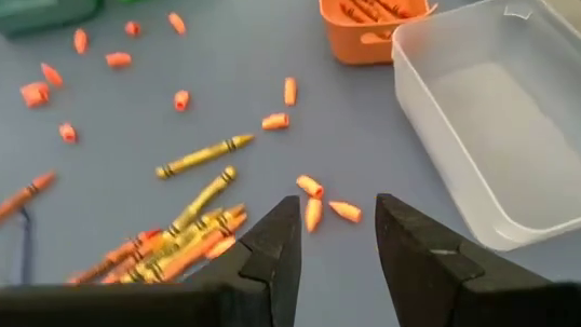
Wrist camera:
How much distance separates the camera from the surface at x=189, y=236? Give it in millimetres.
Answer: The surface at x=189, y=236 sits 282 mm from the camera.
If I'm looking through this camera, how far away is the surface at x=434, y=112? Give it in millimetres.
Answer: The surface at x=434, y=112 is at a depth of 239 mm.
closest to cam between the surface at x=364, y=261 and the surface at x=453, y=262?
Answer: In the depth comparison of the surface at x=364, y=261 and the surface at x=453, y=262, the closer one is the surface at x=453, y=262.
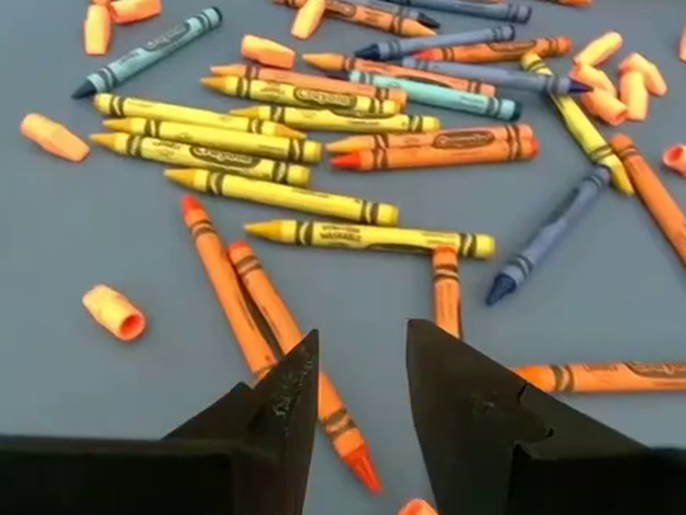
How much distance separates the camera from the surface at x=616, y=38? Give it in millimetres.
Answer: The surface at x=616, y=38 sits 268 mm from the camera.
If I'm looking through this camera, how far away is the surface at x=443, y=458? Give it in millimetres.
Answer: The surface at x=443, y=458 is at a depth of 84 mm.
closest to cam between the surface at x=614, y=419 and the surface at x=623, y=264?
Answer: In the depth comparison of the surface at x=614, y=419 and the surface at x=623, y=264, the closer one is the surface at x=614, y=419.
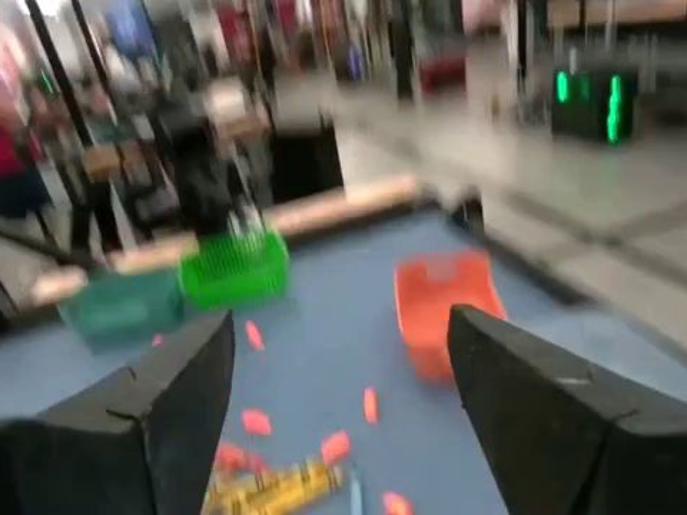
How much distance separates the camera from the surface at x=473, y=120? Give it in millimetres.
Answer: The surface at x=473, y=120 sits 4230 mm from the camera.
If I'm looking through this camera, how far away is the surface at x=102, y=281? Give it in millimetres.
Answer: The surface at x=102, y=281 is at a depth of 654 mm.
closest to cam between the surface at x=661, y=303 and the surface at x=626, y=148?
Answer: In the depth comparison of the surface at x=661, y=303 and the surface at x=626, y=148, the closer one is the surface at x=661, y=303.
